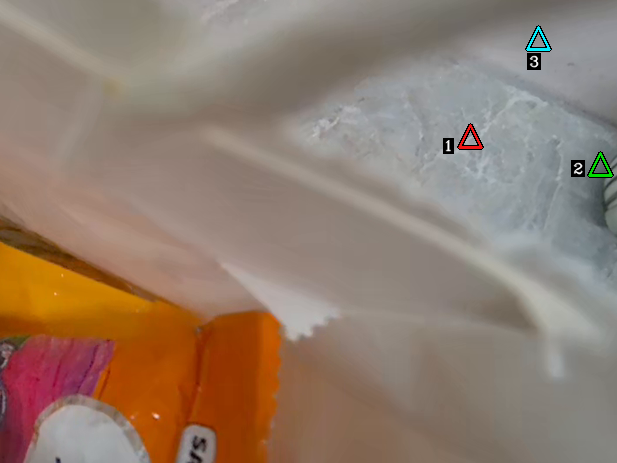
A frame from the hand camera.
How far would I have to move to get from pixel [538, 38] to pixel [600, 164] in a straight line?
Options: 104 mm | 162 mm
104 mm
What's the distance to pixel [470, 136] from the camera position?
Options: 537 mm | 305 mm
537 mm
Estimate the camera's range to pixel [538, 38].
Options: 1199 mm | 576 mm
576 mm
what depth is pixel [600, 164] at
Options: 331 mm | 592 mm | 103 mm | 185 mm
592 mm
